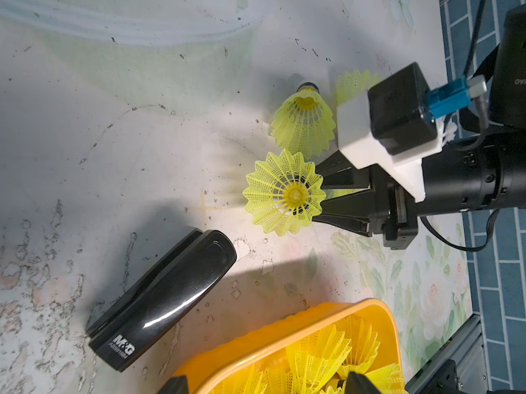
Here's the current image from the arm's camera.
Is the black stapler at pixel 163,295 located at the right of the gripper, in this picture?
no
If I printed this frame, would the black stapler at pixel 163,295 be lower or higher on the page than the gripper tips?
higher
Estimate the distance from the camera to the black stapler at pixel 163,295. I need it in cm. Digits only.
15.9
